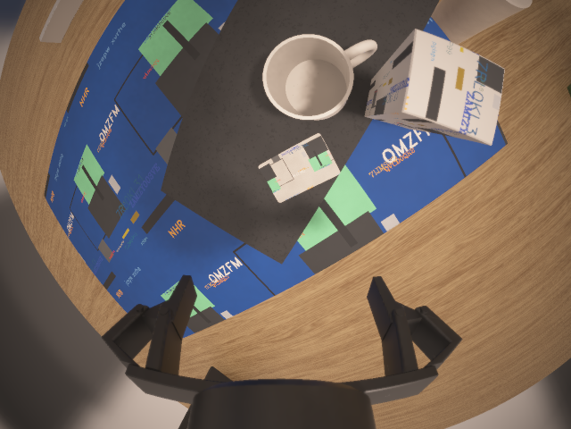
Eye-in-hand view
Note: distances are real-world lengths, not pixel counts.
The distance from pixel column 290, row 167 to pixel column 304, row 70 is 0.116 meters.
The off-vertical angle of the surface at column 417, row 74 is 90 degrees.
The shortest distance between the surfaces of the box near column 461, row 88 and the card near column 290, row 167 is 0.054 meters.
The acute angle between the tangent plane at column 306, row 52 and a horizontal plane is 90 degrees.
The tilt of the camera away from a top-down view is 25 degrees.
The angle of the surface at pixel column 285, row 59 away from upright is 0 degrees.
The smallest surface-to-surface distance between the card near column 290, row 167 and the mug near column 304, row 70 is 0.015 meters.
